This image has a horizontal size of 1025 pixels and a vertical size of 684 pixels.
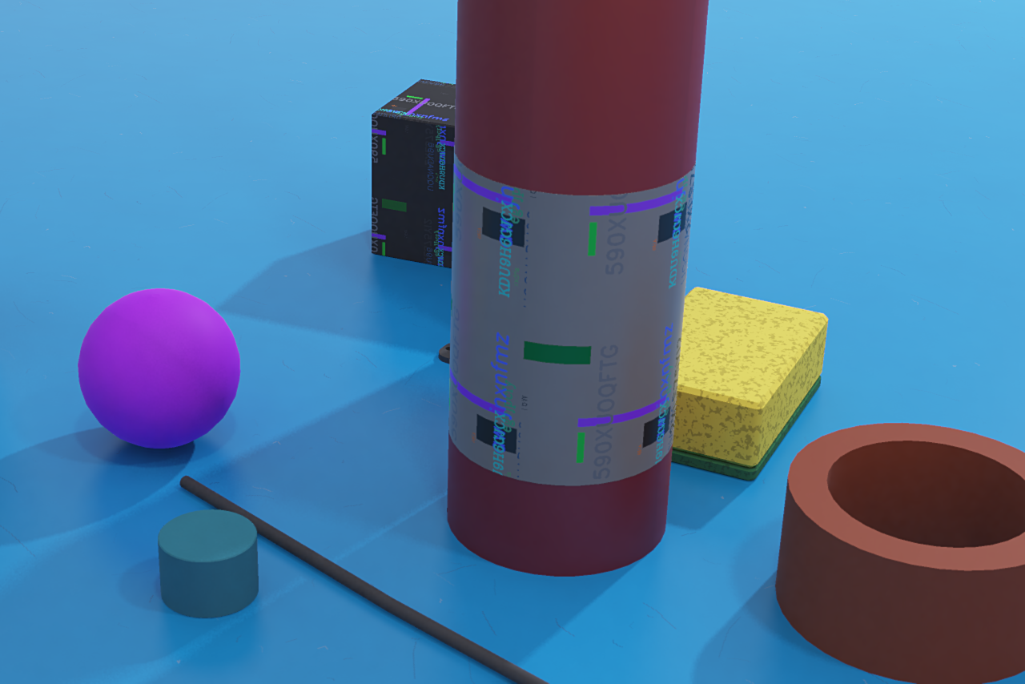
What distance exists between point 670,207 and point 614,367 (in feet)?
0.201

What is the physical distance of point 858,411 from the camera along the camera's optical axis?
82.8 cm

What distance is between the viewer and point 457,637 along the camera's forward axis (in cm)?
65.3

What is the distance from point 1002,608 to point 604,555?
14.9 cm

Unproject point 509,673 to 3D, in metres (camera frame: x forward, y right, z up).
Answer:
(0.637, -0.001, -0.114)

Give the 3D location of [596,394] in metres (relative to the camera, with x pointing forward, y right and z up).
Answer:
(0.667, 0.031, -0.019)

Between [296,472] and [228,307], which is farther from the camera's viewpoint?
[228,307]

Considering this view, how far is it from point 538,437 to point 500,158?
10.7 cm

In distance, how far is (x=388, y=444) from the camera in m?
0.786

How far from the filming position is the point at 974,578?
626mm

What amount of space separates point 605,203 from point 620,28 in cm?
6.2

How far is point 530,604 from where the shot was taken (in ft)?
2.238

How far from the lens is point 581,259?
64.2 cm

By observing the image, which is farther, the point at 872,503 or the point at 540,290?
the point at 872,503

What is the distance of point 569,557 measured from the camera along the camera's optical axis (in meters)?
0.696

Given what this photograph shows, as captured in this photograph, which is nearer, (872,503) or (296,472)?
(872,503)

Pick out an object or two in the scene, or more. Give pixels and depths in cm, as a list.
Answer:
- sponge (742, 380): 77.1 cm

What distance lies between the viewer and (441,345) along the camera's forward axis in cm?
87.4
